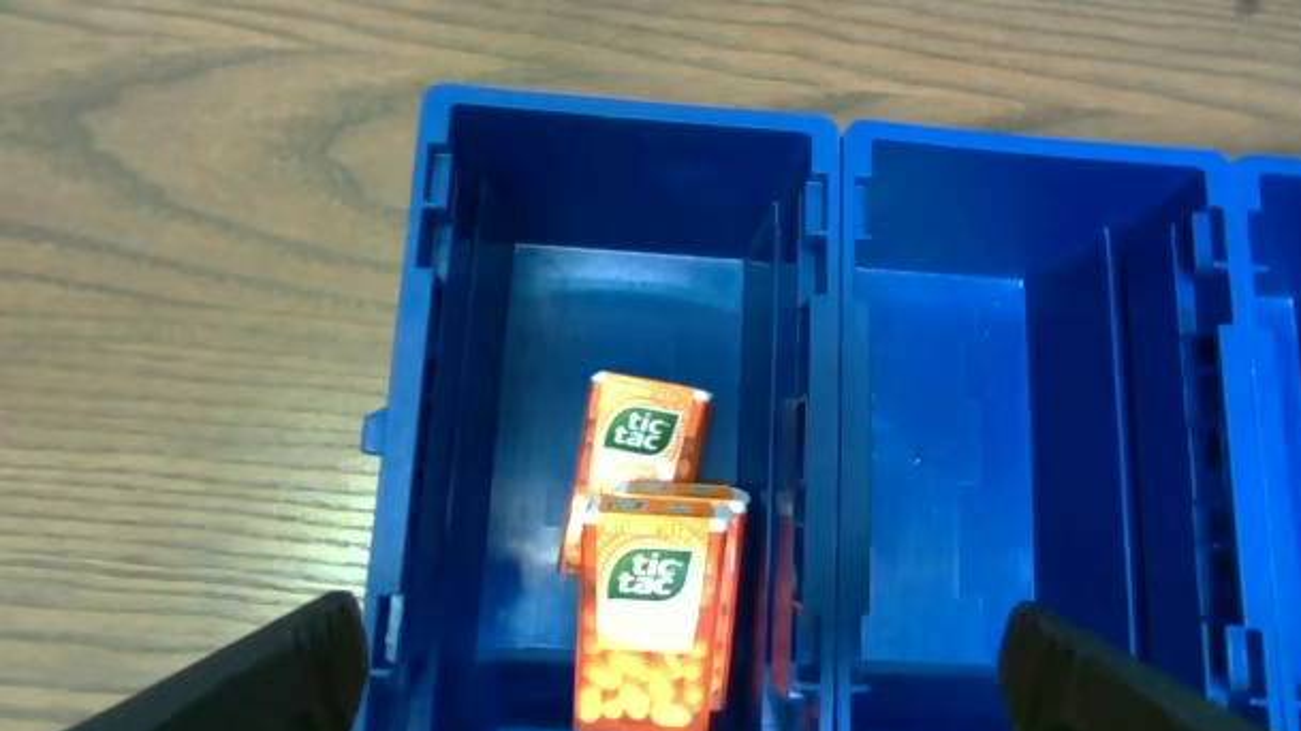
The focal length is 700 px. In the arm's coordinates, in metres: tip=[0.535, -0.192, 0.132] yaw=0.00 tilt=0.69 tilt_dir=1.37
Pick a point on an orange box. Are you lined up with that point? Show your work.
Orange box: at (648, 415)
Spot straight below the gripper: (636, 592)
Gap right in the picture ~ 0.003 m
Gap up in the picture ~ 0.049 m
Picture right, in the arm's axes = (cos(yaw), sin(yaw)) = (cos(0.00), sin(0.00)) = (1.000, 0.000)
Picture up, in the arm's axes = (-sin(yaw), cos(yaw)) = (0.000, 1.000)
Move = gap right * picture right + gap up * picture up = 0.003 * (1.000, 0.000) + 0.049 * (0.000, 1.000) = (0.003, 0.049) m
New position = tip + move = (0.535, -0.192) + (0.003, 0.049) = (0.538, -0.143) m
Length of the move = sqrt(0.003**2 + 0.049**2) = 0.049 m
Lined up (within 0.02 m)? 0.049 >= 0.02, so no
